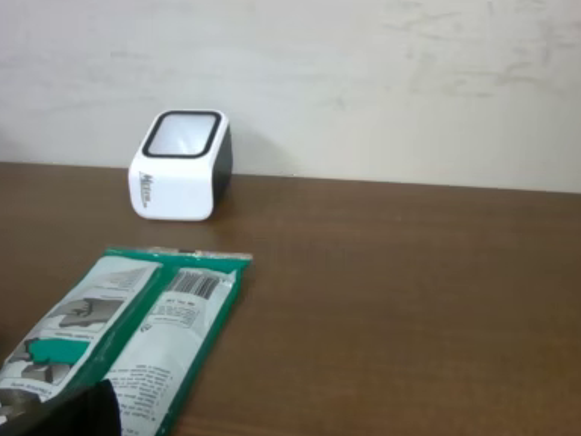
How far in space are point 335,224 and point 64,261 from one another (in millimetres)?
264

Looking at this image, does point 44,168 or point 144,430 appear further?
point 44,168

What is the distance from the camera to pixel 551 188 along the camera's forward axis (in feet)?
1.865

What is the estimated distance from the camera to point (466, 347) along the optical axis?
345mm

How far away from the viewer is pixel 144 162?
1.764 feet

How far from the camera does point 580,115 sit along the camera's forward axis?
523 millimetres

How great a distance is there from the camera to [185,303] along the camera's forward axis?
1.274 ft

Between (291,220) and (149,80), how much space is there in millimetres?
264

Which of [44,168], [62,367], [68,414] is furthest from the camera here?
[44,168]

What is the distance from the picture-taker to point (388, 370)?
1.084ft

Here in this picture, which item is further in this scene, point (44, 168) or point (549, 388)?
point (44, 168)

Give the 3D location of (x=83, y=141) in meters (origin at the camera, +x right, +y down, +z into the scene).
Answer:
(-0.275, -0.103, 0.702)

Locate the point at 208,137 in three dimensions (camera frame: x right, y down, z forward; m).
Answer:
(-0.089, -0.090, 0.565)

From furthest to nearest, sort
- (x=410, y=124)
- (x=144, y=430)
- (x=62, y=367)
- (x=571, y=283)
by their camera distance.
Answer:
(x=410, y=124)
(x=571, y=283)
(x=62, y=367)
(x=144, y=430)

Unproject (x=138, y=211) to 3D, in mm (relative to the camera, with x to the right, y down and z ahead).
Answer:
(-160, -7, 548)

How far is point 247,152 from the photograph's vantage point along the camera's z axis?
64.8 centimetres

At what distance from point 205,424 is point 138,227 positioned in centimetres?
28.3

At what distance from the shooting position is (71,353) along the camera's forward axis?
1.121ft

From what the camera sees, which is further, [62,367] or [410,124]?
[410,124]

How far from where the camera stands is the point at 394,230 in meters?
0.504

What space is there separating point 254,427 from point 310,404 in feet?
0.122

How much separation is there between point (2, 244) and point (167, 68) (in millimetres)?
269

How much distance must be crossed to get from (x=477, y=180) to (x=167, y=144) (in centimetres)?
36.7
